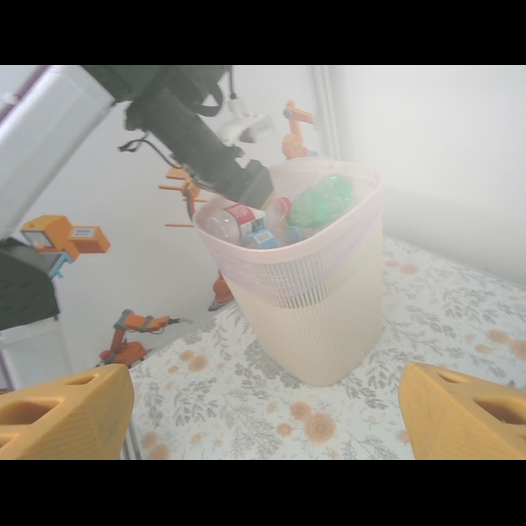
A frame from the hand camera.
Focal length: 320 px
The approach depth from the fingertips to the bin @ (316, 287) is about 11 inches.
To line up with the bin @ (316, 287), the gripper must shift right.
